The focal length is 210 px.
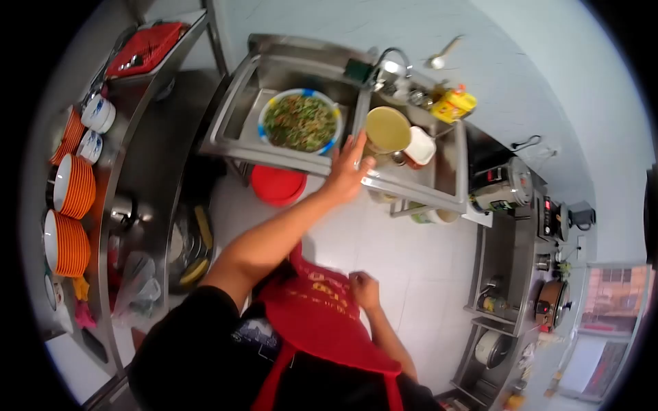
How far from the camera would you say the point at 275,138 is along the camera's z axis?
2.670 feet

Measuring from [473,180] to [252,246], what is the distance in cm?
166.6

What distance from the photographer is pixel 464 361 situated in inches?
66.11

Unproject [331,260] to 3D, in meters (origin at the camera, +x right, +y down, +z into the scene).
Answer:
(-0.067, 0.315, 1.498)

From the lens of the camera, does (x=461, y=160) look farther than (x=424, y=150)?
No

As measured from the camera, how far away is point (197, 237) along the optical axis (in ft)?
3.629

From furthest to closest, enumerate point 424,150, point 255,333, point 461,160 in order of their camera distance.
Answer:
point 424,150, point 461,160, point 255,333

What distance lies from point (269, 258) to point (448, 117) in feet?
3.414

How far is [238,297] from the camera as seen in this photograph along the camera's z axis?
0.300m

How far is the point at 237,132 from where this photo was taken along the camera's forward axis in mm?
816

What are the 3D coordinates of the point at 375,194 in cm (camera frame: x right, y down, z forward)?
(27.4, -17.6, 162.9)

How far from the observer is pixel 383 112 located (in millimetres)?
910

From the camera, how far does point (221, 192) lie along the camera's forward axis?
3.770 ft

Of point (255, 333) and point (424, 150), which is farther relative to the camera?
point (424, 150)

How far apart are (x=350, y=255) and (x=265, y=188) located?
0.751 m

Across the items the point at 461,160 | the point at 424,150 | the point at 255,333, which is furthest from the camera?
the point at 424,150

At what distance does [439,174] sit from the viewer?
3.432 feet

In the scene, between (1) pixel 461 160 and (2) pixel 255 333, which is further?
(1) pixel 461 160

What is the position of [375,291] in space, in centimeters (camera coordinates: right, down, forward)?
(9.4, 20.0, 53.7)

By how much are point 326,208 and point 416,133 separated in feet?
3.101

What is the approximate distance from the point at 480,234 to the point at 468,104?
1.511m

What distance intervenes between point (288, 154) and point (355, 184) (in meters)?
0.453

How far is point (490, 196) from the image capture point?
133.8 cm
